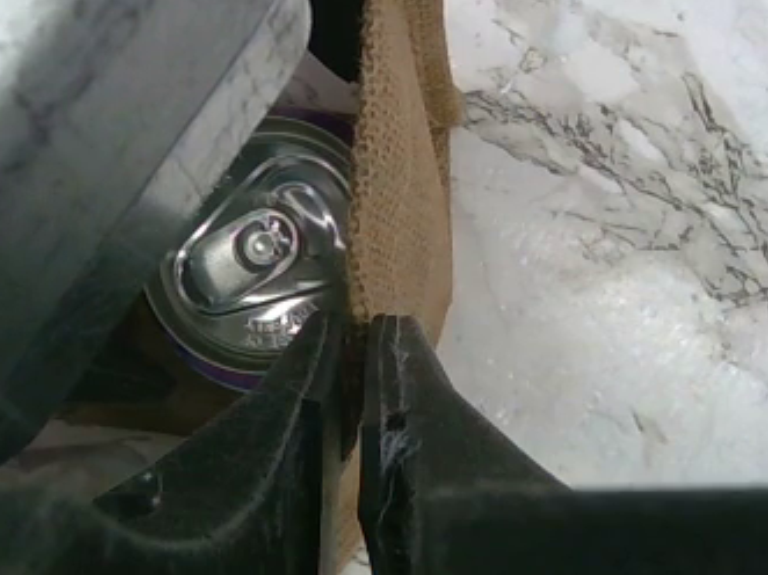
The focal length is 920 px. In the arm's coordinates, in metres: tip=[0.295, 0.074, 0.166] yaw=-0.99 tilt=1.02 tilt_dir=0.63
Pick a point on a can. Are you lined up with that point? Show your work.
Can: pixel (261, 260)
Going straight down, the gripper lands at: (413, 336)
Offset right in the picture ≈ -0.025 m
Offset up in the picture ≈ 0.015 m
Picture right, in the arm's axes = (cos(yaw), sin(yaw)) = (cos(-0.99), sin(-0.99)) = (0.549, -0.836)
Picture up, in the arm's axes = (-sin(yaw), cos(yaw)) = (0.836, 0.549)
Move = offset right * picture right + offset up * picture up = -0.025 * (0.549, -0.836) + 0.015 * (0.836, 0.549) = (-0.001, 0.029) m
New position = tip + move = (0.295, 0.074) + (-0.001, 0.029) = (0.294, 0.103) m
Distance to move = sqrt((-0.001)^2 + 0.029^2) = 0.029 m
Lined up (within 0.02 m)? 0.029 >= 0.02, so no
